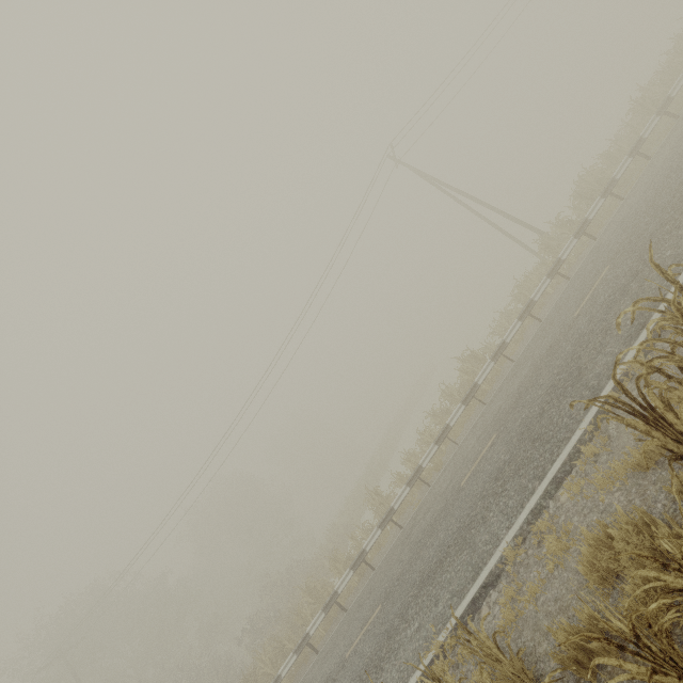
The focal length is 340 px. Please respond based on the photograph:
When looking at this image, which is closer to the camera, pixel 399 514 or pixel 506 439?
pixel 506 439

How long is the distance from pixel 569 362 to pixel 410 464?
937cm

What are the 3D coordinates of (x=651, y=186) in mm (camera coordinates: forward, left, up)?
(10828, -9830, 4923)

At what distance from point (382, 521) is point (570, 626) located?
1074cm

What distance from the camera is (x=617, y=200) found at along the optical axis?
1480cm

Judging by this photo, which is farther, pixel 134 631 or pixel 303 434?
pixel 303 434

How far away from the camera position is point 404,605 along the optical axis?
822 centimetres

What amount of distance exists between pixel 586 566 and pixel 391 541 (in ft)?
38.6

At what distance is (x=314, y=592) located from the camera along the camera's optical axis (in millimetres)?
16062

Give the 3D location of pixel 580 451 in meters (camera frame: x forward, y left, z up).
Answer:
(5.98, -4.18, -1.93)

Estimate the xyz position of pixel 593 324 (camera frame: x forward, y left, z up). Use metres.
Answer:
(8.27, -6.11, 0.40)

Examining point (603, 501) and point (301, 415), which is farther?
point (301, 415)

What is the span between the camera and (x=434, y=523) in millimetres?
9812

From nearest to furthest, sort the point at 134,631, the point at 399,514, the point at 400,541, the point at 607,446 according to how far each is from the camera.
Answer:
1. the point at 607,446
2. the point at 400,541
3. the point at 399,514
4. the point at 134,631

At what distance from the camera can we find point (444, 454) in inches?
601

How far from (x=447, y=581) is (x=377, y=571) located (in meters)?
6.60

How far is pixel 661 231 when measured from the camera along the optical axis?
26.6ft

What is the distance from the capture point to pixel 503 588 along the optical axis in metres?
5.35

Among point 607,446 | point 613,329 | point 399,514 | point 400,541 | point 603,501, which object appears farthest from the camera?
point 399,514
